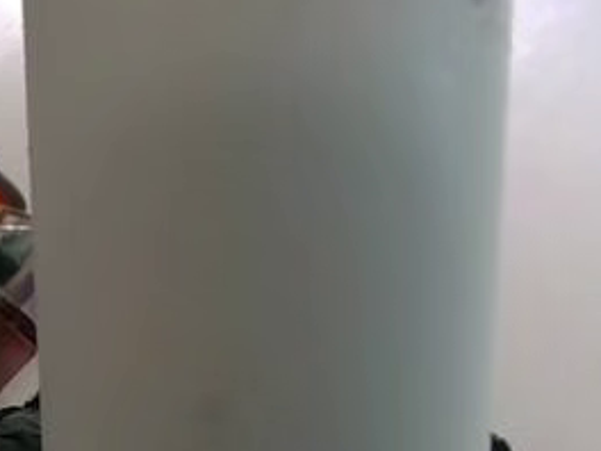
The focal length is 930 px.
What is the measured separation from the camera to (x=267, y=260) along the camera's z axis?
0.183 ft

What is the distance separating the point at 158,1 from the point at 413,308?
2.5 cm

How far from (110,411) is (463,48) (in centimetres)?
3.2

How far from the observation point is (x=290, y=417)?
0.055 meters

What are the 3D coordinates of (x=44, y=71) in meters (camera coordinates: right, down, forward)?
(-0.017, -0.010, 0.062)

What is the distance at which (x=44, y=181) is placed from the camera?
61mm

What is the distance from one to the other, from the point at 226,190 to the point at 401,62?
13 millimetres

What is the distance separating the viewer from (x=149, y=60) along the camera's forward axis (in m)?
0.058

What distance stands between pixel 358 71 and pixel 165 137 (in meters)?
0.012

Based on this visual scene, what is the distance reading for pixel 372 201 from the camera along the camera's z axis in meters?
0.058

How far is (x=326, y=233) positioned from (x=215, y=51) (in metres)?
0.013

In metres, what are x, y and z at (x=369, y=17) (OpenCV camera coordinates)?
(0.004, -0.012, 0.059)

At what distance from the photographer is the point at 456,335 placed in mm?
60

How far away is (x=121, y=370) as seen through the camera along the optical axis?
0.183 feet

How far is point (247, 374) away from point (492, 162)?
22 millimetres

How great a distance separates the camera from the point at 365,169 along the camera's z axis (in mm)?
58

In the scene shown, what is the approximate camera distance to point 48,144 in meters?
0.061

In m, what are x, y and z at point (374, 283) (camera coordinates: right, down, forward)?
(0.004, 0.004, 0.057)
